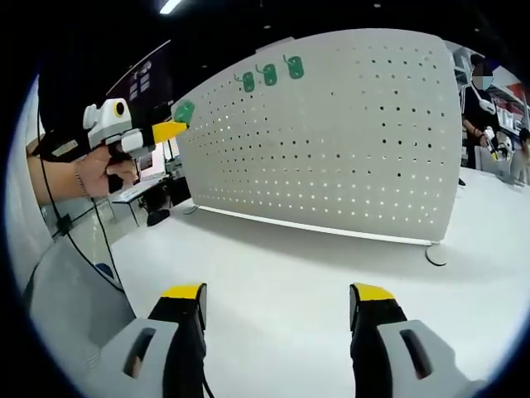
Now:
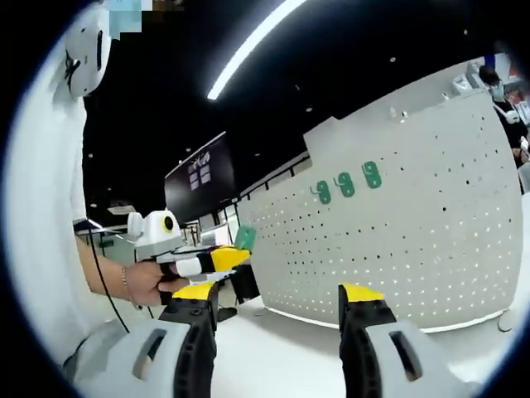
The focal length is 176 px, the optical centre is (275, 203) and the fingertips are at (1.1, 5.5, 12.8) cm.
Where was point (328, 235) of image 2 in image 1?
[250, 122]
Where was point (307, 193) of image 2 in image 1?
[233, 83]
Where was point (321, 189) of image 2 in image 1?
[246, 79]
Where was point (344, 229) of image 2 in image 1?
[264, 115]
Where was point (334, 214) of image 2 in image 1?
[256, 102]
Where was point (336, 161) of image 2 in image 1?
[265, 56]
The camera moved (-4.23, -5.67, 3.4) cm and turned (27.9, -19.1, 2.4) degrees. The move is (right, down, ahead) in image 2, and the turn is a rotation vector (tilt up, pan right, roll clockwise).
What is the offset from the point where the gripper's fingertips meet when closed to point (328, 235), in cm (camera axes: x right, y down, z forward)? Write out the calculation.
Match in image 1: (250, 122)
Lens distortion: too large to triangulate
Estimated depth ≈ 33.1 cm
Right of the camera ≈ 10.5 cm
Down from the camera ≈ 6.3 cm
Offset = (right, down, depth) - fingertips = (10.5, 6.3, 33.1) - (1.1, 5.5, 12.8) = (9.4, 0.8, 20.3) cm
Between the fingers? no
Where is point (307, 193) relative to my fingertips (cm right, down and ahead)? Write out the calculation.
Match in image 1: (233, 83)
Lens distortion: too large to triangulate
Estimated depth ≈ 36.0 cm
Right of the camera ≈ 6.8 cm
Down from the camera ≈ -2.1 cm
Offset = (right, down, depth) - fingertips = (6.8, -2.1, 36.0) - (1.1, 5.5, 12.8) = (5.7, -7.6, 23.2) cm
Between the fingers? no
